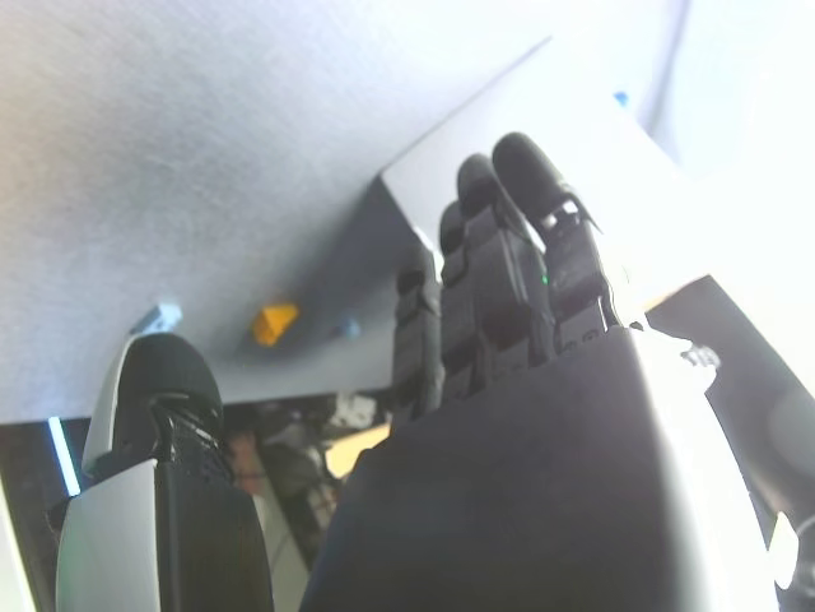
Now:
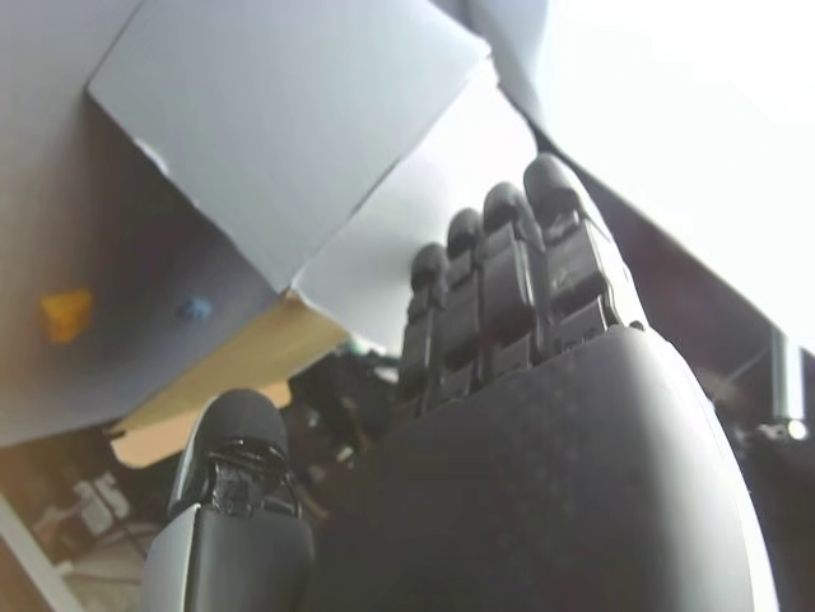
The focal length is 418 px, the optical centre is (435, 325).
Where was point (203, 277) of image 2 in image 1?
[367, 306]
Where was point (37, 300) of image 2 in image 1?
[262, 308]
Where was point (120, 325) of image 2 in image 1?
[297, 333]
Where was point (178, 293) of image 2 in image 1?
[345, 316]
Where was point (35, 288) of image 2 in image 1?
[266, 300]
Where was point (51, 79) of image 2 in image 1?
[361, 167]
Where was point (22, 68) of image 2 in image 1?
[349, 158]
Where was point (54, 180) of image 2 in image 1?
[323, 230]
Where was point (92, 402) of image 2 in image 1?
[246, 386]
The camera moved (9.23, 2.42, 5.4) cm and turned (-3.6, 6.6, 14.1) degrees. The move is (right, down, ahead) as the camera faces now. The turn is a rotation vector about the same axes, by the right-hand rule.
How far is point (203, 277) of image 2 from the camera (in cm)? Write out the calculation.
In image 1: (367, 306)
Lens distortion: small
Without the rotation = (367, 306) rotated by (3.6, -6.6, -14.1) degrees = (311, 303)
Parallax in x = 311 - 203 = 108 px
Pixels from centre = 311 - 435 = -124 px
Depth = (focal length * move right - pixels from centre * move ahead) / parallax = (418 * 9.23 - (-124) * 5.4) / 108 = (3858.14 - (-669.6)) / 108 = 4527.74 / 108 = 41.9 cm
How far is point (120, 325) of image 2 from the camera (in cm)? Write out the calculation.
In image 1: (297, 333)
Lens distortion: small
Without the rotation = (297, 333) rotated by (3.6, -6.6, -14.1) degrees = (245, 348)
Parallax in x = 245 - 120 = 125 px
Pixels from centre = 245 - 435 = -190 px
Depth = (focal length * move right - pixels from centre * move ahead) / parallax = (418 * 9.23 - (-190) * 5.4) / 125 = (3858.14 - (-1026)) / 125 = 4884.14 / 125 = 39.1 cm
